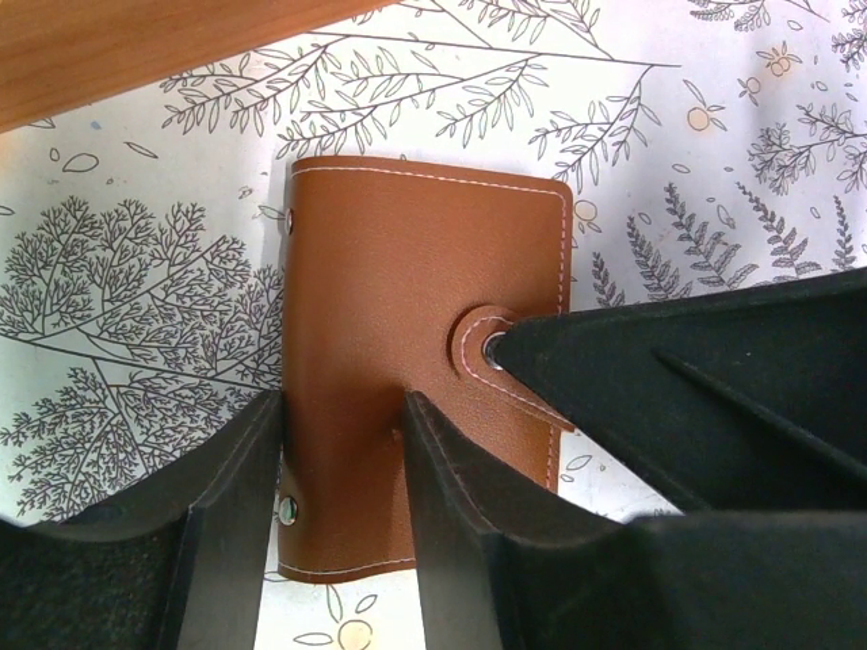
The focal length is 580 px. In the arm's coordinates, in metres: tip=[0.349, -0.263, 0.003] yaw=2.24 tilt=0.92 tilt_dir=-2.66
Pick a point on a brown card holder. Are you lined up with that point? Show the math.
Brown card holder: pixel (427, 243)
Going straight down, the gripper lands at: (343, 404)
Gap right in the picture ≈ 0.020 m
Gap up in the picture ≈ 0.041 m
Picture right, in the arm's axes = (cos(yaw), sin(yaw)) = (cos(2.24), sin(2.24)) = (-0.620, 0.784)
Picture up, in the arm's axes = (-sin(yaw), cos(yaw)) = (-0.784, -0.620)
Move = gap right * picture right + gap up * picture up = 0.020 * (-0.620, 0.784) + 0.041 * (-0.784, -0.620) = (-0.045, -0.010) m
Goal = tip + move = (0.349, -0.263) + (-0.045, -0.010) = (0.304, -0.273) m
Length of the move = sqrt((-0.045)^2 + (-0.010)^2) = 0.046 m
Lined up (within 0.02 m)? 0.046 >= 0.02, so no
